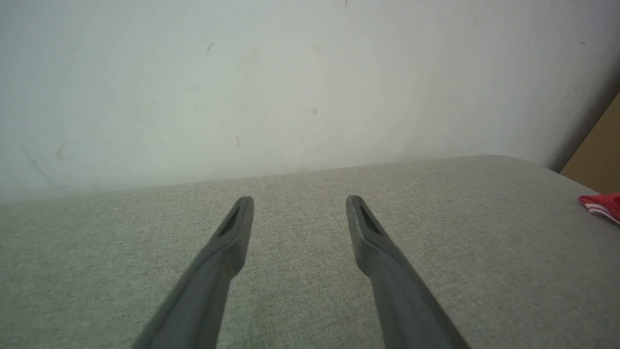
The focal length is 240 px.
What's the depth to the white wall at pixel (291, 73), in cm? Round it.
35 cm.

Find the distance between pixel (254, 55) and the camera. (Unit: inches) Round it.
13 in.

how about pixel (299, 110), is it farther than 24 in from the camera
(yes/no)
No.

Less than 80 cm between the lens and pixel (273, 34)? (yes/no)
Yes.

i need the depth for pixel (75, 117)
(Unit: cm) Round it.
28 cm.

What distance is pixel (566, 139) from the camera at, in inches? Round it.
31 in.

